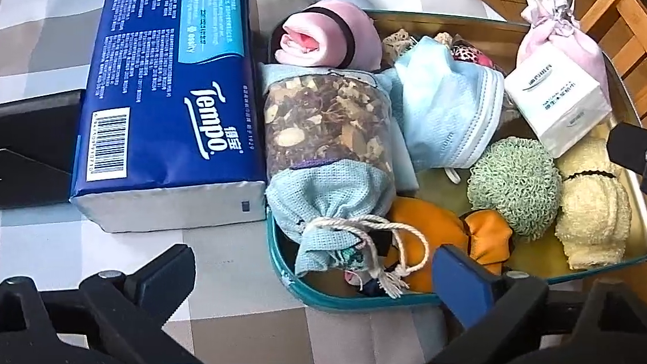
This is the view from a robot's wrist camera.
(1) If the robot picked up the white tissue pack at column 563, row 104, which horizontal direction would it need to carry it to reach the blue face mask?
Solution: left
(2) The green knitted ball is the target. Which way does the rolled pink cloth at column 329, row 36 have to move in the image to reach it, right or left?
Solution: right
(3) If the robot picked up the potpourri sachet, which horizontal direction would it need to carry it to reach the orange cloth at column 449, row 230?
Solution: right
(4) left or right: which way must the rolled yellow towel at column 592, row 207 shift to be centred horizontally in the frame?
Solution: left
